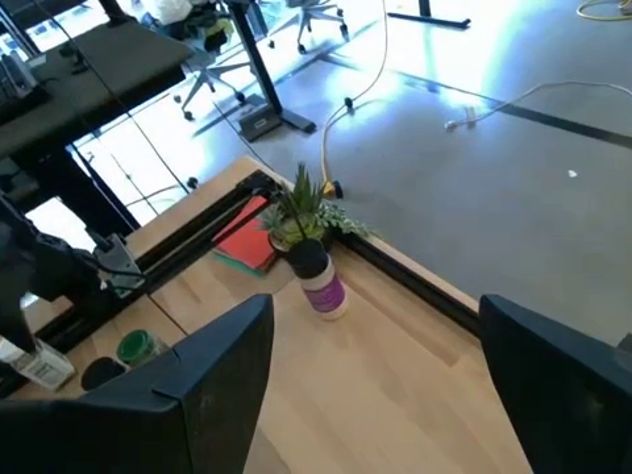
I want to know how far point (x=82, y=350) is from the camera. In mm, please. approximately 721 mm
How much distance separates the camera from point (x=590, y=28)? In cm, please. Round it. approximately 235 cm
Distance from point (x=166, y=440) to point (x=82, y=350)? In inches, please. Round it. approximately 31 in
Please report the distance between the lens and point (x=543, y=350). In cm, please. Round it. approximately 8 cm
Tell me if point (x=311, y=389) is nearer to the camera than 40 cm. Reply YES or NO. NO
